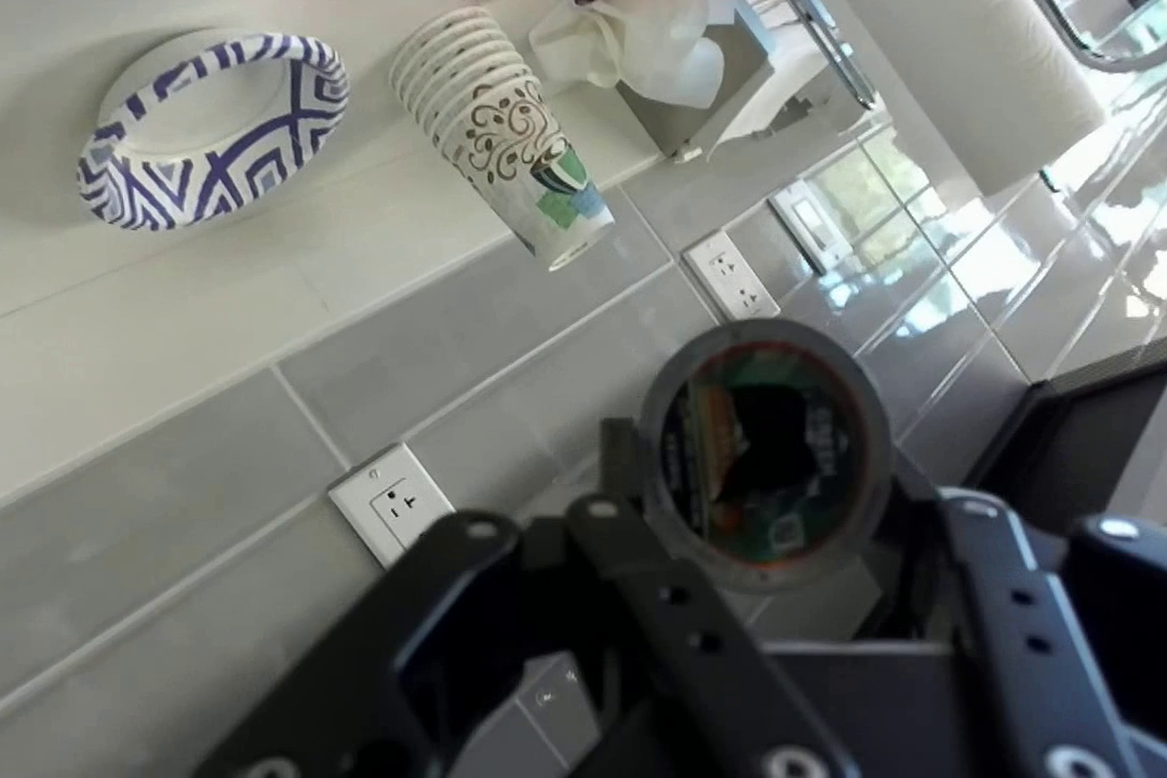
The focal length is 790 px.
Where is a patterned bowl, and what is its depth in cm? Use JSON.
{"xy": [224, 109], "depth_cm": 44.1}
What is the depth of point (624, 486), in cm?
13.3
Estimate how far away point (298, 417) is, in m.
0.55
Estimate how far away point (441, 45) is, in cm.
49.9
